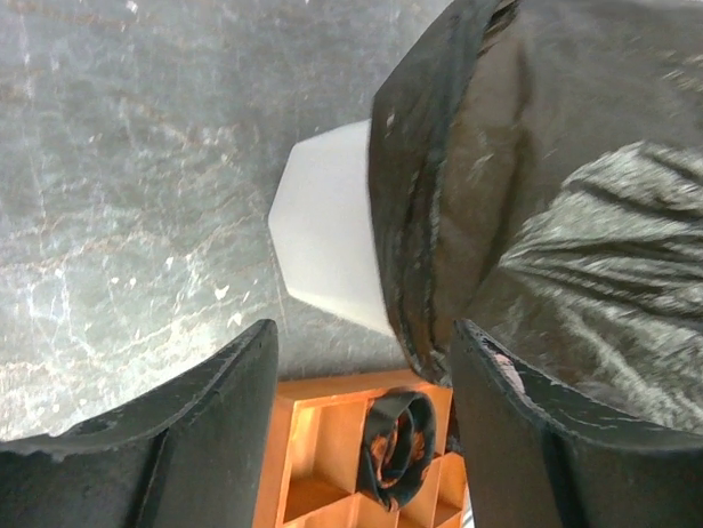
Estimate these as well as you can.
Between the bin near (328,231) and the bag near (584,197), the one lying at greater depth is the bin.
The camera's distance to pixel (397,113) comes out to twenty centimetres.
Seen from the camera, pixel (459,255) lies at a depth of nineteen centimetres.
